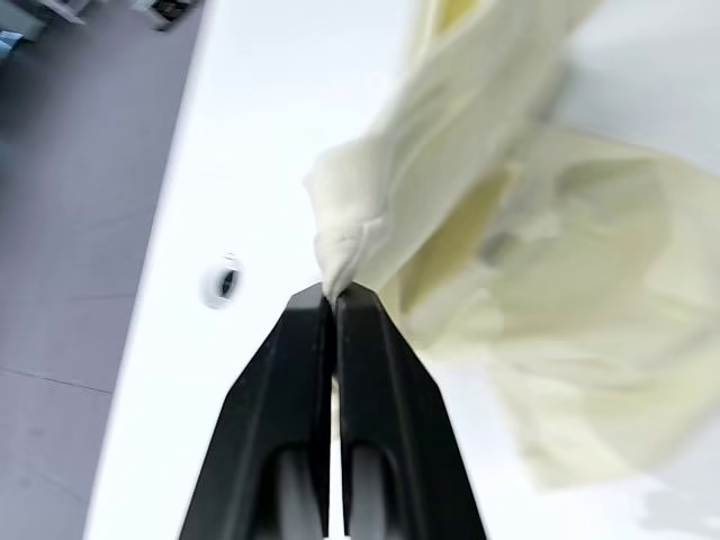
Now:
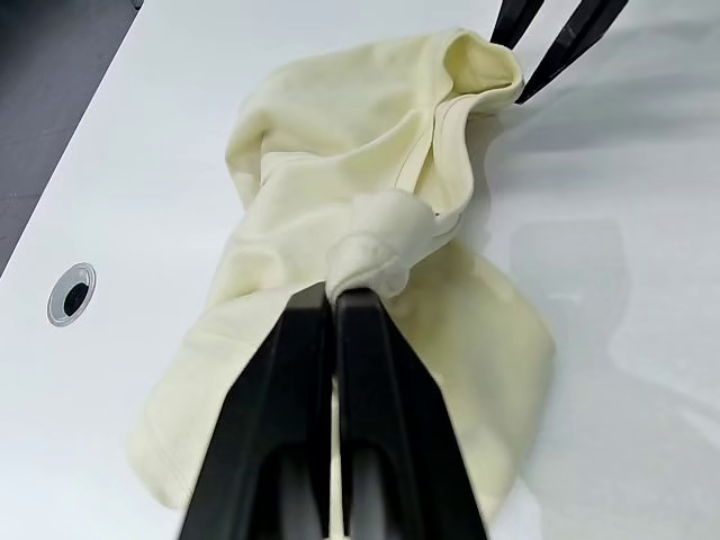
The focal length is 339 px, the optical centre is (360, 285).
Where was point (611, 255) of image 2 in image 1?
out of view
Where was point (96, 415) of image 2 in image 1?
hidden
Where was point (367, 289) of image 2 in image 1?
on the gripper
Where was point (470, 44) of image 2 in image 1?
out of view
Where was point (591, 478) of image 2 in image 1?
out of view
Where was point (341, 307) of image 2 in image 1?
on the gripper
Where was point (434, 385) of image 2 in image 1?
on the gripper
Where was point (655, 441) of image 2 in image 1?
out of view
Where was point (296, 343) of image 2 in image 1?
on the gripper
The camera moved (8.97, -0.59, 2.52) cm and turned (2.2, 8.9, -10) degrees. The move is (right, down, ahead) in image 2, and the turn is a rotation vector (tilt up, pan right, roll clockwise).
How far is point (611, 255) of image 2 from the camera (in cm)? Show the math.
Match in image 1: out of view, so can't triangulate
Depth ≈ 16.7 cm
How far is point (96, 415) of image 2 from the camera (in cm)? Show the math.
Match in image 1: hidden, so can't triangulate
Depth ≈ 26.4 cm
